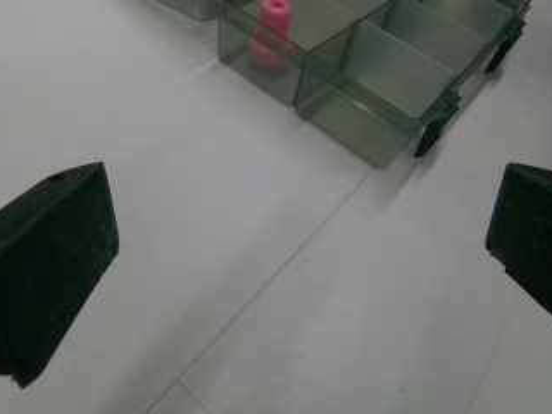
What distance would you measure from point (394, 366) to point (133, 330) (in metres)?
0.10

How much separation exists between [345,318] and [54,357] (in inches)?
4.40

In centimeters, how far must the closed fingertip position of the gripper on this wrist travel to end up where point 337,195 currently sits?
8.9

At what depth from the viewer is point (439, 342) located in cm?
15.8

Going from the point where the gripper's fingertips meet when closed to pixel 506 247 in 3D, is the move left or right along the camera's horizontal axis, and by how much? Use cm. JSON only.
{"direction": "right", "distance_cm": 4.7}

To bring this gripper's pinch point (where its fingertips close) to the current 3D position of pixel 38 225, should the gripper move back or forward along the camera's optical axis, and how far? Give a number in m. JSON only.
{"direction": "back", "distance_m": 0.045}

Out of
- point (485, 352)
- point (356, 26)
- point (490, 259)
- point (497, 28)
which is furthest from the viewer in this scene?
point (497, 28)

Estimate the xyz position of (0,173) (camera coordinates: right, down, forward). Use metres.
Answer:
(-0.125, -0.015, 0.170)

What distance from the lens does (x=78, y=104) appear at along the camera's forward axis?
0.20 metres

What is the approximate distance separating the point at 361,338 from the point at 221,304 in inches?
2.33

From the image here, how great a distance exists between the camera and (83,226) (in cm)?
7.6

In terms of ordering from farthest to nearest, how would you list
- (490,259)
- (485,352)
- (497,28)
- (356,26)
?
1. (497,28)
2. (356,26)
3. (490,259)
4. (485,352)

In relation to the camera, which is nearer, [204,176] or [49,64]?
[204,176]

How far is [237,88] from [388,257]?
0.13 meters

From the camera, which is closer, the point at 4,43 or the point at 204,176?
the point at 204,176

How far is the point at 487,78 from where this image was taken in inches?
10.71

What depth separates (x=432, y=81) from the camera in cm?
20.0

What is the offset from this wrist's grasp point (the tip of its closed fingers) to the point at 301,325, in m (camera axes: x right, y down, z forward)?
(0.005, 0.053, 0.046)

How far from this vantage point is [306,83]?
0.20 meters

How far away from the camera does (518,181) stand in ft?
0.26

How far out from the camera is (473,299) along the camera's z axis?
17.2 centimetres

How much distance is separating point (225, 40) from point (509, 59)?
0.23 meters

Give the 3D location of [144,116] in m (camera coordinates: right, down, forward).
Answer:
(-0.071, -0.049, 0.202)

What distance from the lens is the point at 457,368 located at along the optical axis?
0.504 feet

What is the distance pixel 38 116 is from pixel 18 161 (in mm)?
29

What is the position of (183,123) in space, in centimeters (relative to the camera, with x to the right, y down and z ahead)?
(-5.0, -4.5, 20.4)

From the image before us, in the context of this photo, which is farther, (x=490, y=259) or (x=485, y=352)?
(x=490, y=259)
